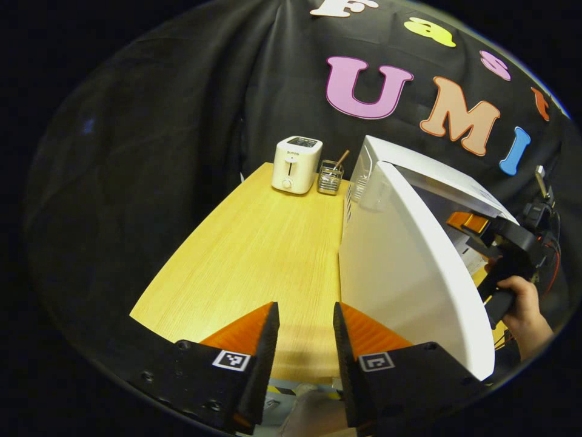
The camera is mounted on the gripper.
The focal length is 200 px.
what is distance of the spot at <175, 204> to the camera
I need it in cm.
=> Roughly 46.9cm.
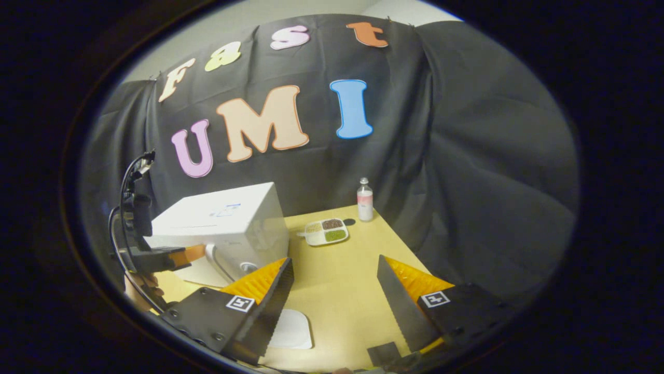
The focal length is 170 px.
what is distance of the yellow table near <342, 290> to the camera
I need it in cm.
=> Roughly 34.2cm.
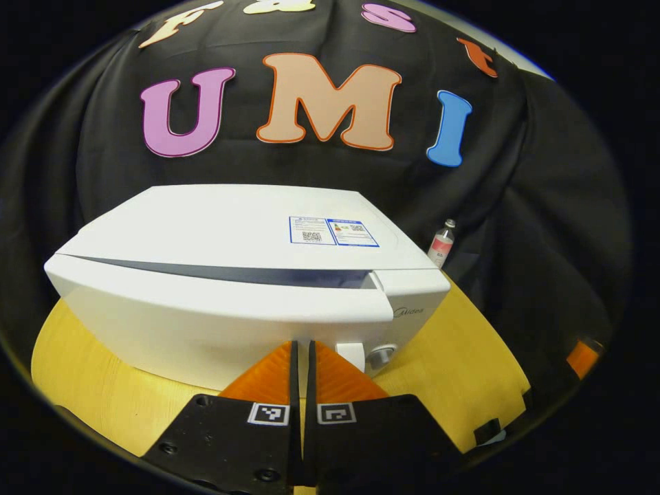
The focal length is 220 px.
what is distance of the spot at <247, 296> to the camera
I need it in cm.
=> Roughly 12.0cm.
